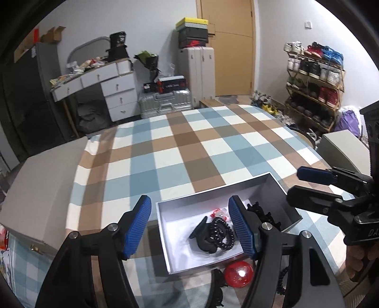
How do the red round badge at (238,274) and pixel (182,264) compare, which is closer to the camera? Going with the red round badge at (238,274).
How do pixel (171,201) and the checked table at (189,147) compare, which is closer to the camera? Going with pixel (171,201).
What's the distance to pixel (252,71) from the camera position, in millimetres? Somewhere near 1800 millimetres.
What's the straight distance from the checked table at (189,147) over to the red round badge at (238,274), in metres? Somewhere around 0.302 metres.
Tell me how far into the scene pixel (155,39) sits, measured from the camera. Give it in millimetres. 1247 millimetres from the camera.
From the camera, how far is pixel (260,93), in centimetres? The depth is 175.7 centimetres.
